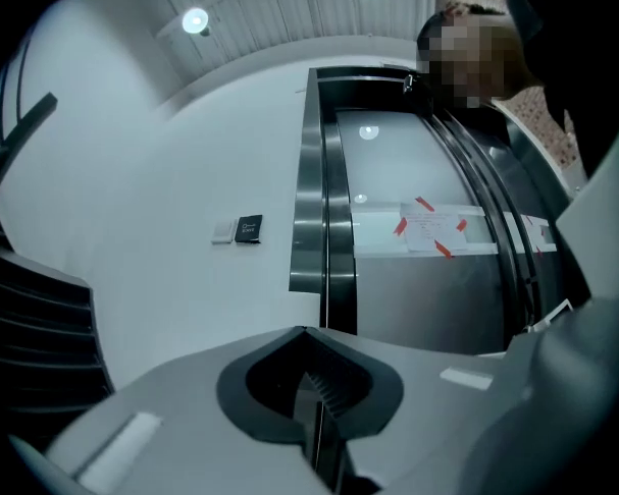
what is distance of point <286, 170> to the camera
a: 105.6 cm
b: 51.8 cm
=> b
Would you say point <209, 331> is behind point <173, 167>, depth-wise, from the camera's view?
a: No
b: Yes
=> a
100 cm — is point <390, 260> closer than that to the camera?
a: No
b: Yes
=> b
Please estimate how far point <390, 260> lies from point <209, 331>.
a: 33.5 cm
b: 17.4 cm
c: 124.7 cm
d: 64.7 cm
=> d
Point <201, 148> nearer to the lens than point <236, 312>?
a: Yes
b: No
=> b
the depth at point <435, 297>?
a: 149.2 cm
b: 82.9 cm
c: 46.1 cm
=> c
